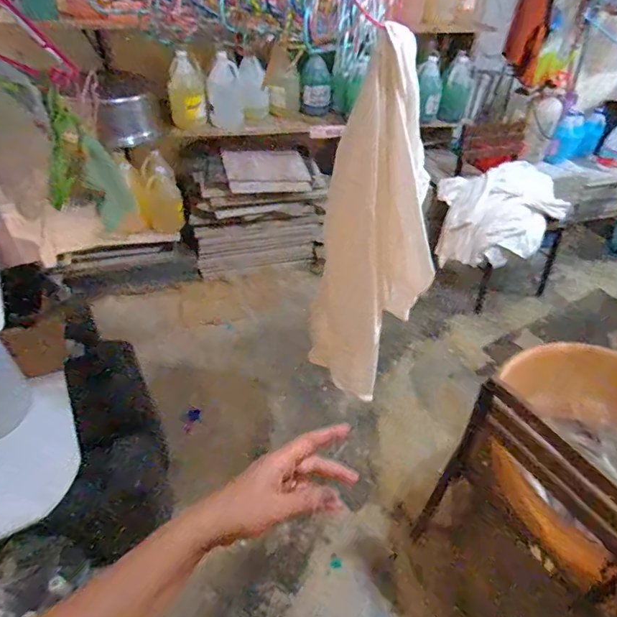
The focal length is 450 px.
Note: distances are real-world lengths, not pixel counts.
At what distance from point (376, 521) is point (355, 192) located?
110.8cm

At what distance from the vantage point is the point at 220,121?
2144 mm

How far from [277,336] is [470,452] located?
1.143 meters

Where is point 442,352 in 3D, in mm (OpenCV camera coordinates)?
(623, 203, 2069)

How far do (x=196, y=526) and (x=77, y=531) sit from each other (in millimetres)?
936

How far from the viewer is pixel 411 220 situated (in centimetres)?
75.0

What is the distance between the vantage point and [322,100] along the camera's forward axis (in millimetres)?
2267

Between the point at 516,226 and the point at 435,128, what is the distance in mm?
728

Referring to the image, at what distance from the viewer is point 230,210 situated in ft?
7.544

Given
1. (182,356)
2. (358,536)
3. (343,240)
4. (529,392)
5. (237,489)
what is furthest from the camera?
(182,356)

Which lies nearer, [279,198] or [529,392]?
[529,392]

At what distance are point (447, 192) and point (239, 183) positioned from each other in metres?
1.052

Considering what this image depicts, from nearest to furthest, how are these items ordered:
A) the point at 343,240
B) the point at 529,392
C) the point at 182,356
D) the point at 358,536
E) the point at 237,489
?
the point at 237,489, the point at 343,240, the point at 529,392, the point at 358,536, the point at 182,356

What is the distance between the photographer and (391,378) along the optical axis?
76.04 inches

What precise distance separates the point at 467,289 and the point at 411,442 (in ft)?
2.975

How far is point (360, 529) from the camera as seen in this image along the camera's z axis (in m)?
1.412

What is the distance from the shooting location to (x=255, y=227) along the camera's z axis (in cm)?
232.1

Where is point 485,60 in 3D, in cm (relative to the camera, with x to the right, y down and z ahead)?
(93.8, -130.9, 232.2)

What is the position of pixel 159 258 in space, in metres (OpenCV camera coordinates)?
(-0.716, -0.244, 2.262)

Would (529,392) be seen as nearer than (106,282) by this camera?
Yes

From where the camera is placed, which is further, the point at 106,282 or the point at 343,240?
the point at 106,282

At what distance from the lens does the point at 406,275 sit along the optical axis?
82.9 cm

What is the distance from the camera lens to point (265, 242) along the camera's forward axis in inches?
91.12
